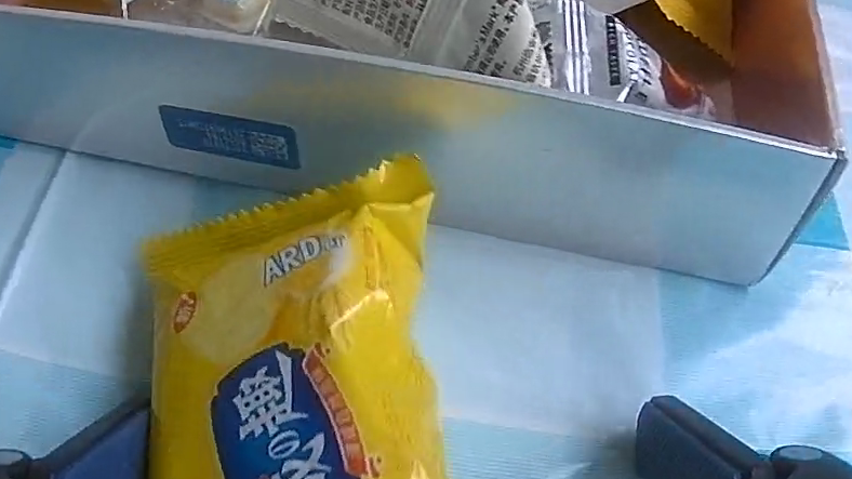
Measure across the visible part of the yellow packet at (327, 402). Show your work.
Actual size ~ 4.4 cm
Edge pixels: (151, 435), (431, 383)
Size in the image = sqrt((431 - 151)**2 + (435 - 383)**2) = 285 px
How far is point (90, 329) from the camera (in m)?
0.17
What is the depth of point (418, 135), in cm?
16.2
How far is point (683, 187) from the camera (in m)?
0.16
